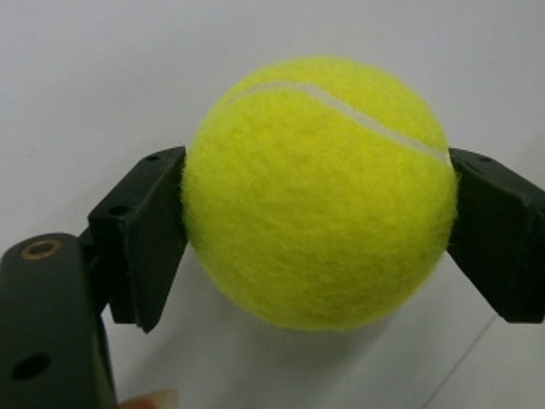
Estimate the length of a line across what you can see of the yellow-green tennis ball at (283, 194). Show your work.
Real size ≈ 6.8 cm
Edges: (183, 194), (455, 194)
Size in the image = 455 − 183 = 272 px
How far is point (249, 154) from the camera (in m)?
0.078
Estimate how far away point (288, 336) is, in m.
0.114
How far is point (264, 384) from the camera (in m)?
0.109
